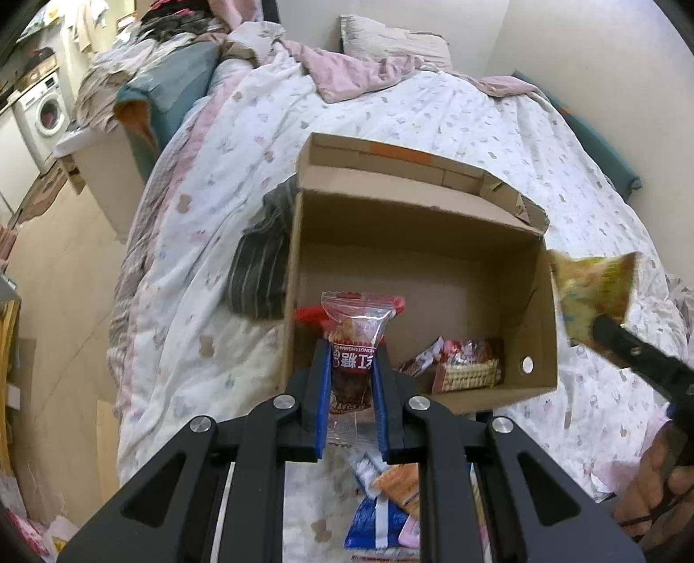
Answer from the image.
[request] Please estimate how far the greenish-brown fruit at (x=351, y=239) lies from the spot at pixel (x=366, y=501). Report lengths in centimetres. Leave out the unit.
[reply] Not found.
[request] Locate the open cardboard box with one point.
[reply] (x=419, y=209)
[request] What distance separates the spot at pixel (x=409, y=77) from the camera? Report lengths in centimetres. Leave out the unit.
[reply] 69.4
